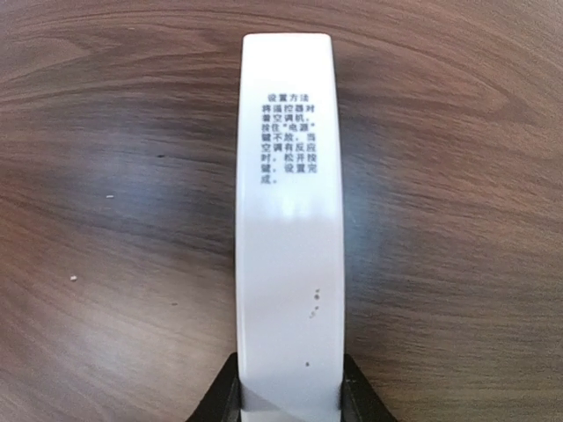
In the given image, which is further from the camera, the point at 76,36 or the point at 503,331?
the point at 76,36

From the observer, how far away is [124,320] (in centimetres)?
10.7

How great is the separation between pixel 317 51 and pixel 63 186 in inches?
5.01

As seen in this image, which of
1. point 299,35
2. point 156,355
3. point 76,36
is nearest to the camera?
point 299,35

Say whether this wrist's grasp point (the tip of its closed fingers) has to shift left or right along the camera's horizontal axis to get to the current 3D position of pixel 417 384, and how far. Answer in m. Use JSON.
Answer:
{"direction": "right", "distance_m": 0.051}

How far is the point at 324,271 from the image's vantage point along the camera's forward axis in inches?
2.90

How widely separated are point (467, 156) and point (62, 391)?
22.4 cm

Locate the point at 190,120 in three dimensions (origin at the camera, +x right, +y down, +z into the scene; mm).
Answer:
(-40, -37, 117)

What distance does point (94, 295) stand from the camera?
109 mm

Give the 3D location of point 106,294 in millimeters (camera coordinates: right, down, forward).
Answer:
(-77, 37, 109)

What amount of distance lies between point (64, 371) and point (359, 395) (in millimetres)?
138

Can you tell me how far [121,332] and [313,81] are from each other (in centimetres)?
12.1

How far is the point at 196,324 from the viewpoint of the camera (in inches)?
4.16

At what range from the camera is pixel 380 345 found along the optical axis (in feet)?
0.332

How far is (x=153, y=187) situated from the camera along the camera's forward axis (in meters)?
0.114

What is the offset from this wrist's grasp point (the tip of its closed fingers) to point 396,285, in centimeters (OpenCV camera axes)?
(4.0, -2.6, 1.2)

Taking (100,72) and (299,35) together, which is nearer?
(299,35)

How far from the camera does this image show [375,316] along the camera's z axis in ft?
0.338

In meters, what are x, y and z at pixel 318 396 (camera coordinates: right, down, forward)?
(0.009, 0.051, 0.069)

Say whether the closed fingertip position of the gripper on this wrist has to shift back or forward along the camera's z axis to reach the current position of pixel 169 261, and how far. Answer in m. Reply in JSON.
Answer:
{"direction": "forward", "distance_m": 0.017}

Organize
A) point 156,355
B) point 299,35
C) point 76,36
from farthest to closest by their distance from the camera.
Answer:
point 76,36 → point 156,355 → point 299,35

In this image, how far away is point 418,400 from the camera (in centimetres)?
9.7

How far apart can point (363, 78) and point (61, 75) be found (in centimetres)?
16.5

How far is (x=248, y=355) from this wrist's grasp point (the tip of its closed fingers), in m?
0.029

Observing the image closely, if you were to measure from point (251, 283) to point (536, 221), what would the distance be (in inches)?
5.05

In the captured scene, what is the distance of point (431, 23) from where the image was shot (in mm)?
119
